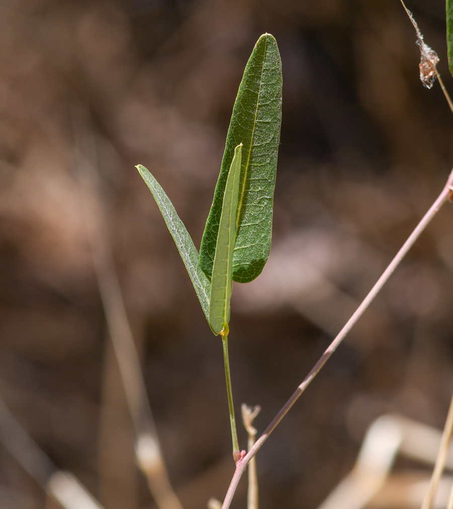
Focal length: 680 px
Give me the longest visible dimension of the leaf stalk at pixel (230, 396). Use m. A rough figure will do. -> Looks like 0.02 metres.
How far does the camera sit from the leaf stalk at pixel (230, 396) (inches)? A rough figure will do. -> Close to 4 inches.
